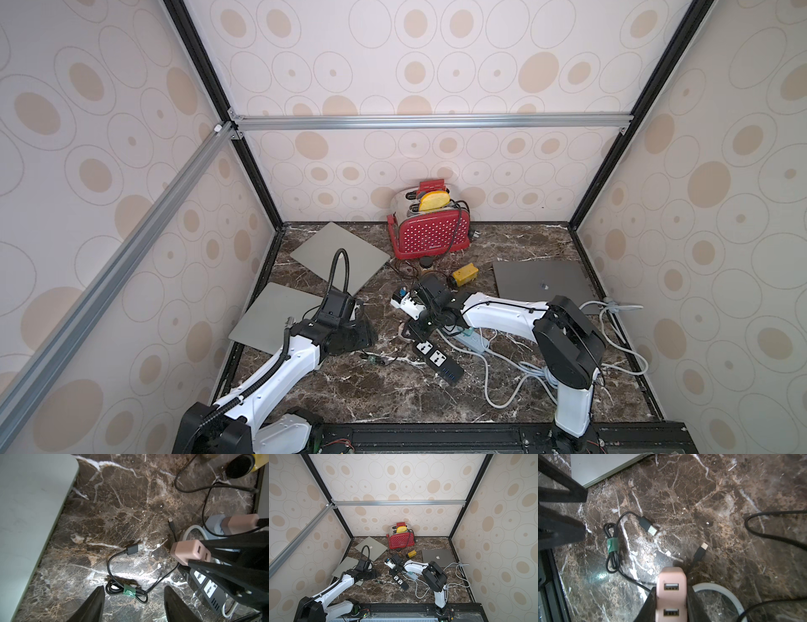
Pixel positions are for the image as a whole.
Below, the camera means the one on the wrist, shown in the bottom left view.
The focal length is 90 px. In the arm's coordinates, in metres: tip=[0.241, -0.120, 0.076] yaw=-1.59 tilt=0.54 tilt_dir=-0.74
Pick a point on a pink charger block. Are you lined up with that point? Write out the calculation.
Pink charger block: at (187, 550)
Going straight down, the gripper lands at: (118, 566)
Gap right in the image ≈ 0.094 m
Gap up in the image ≈ 0.030 m
Image right, in the arm's axes = (cos(yaw), sin(yaw)) = (cos(-1.59), sin(-1.59)) = (-0.019, -1.000)
Image up, in the arm's axes = (-sin(yaw), cos(yaw)) = (1.000, -0.019)
Move = gap right × image right + gap up × image up = 0.094 × (-0.019, -1.000) + 0.030 × (1.000, -0.019) = (0.028, -0.095) m
Target = tip + move = (0.241, -0.120) + (0.028, -0.095) = (0.269, -0.215) m
Length of the move = √(0.028² + (-0.095)²) = 0.099 m
Lined up (within 0.02 m)? 0.099 ≥ 0.02, so no
